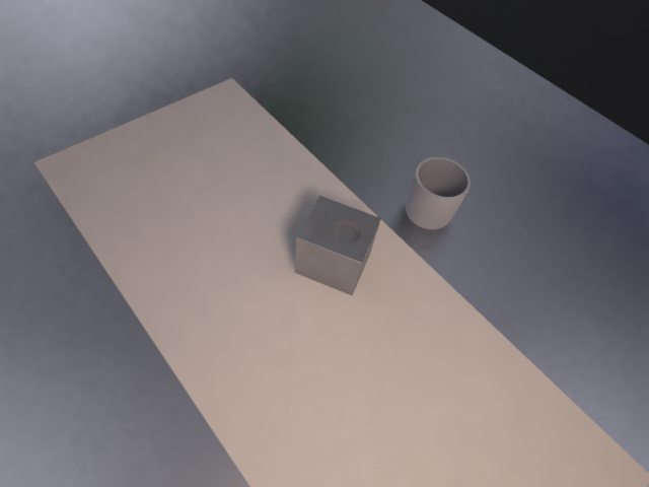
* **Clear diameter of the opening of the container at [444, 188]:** 5.5 cm
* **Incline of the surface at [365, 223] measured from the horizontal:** 0°
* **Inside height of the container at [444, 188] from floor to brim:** 5.9 cm
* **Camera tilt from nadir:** 33°
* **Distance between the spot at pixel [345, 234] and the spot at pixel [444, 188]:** 17.0 cm
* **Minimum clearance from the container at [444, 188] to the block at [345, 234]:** 6.9 cm
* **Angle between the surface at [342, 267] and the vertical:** 0°
